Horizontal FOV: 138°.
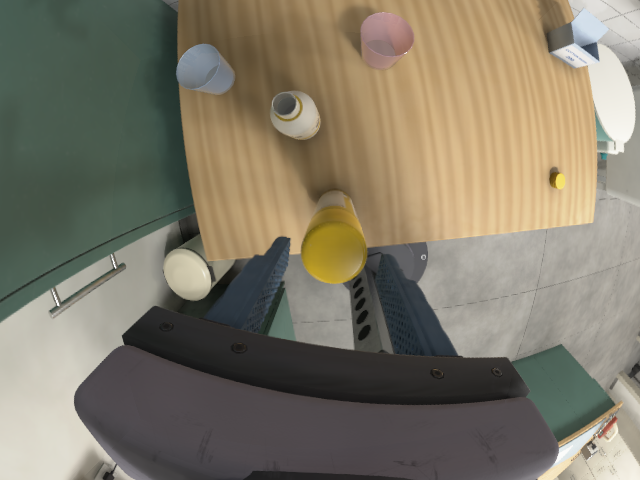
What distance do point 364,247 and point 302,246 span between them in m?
0.050

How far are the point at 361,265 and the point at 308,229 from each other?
5.4 centimetres

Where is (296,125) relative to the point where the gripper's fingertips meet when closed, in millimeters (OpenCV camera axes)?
(-38, -144, 72)

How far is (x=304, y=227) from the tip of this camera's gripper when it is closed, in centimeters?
23.0

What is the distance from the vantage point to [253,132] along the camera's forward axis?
389 millimetres

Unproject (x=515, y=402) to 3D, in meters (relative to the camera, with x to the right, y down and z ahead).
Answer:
(0.058, 0.048, 0.053)

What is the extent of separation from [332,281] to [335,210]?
67 mm

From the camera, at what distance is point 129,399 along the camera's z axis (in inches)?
1.59

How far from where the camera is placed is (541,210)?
0.391 metres

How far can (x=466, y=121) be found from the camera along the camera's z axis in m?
0.360

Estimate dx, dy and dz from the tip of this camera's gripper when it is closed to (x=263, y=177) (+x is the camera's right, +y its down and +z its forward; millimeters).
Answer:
(-101, -115, 203)

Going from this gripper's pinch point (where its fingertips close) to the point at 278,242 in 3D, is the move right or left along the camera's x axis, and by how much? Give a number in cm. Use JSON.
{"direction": "left", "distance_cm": 4.1}

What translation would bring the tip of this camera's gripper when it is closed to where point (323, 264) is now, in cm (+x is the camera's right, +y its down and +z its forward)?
(-0.8, 0.5, 0.9)

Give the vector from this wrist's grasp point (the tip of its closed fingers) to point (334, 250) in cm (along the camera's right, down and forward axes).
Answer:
(0.0, -0.7, 0.4)

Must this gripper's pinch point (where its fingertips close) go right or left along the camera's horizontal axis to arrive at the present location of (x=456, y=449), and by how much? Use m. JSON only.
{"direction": "right", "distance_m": 0.020}

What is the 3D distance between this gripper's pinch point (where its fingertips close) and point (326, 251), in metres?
0.010

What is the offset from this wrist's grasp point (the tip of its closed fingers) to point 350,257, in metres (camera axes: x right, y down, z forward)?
(0.013, -0.001, 0.005)

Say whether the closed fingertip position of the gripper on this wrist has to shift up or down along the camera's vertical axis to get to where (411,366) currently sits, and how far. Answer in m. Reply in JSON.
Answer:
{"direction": "down", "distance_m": 0.022}

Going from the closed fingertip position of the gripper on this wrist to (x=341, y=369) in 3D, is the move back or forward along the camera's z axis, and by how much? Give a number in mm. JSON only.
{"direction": "back", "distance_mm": 141}

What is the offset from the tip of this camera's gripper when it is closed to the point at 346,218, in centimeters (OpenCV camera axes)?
(1.1, -3.4, 1.7)
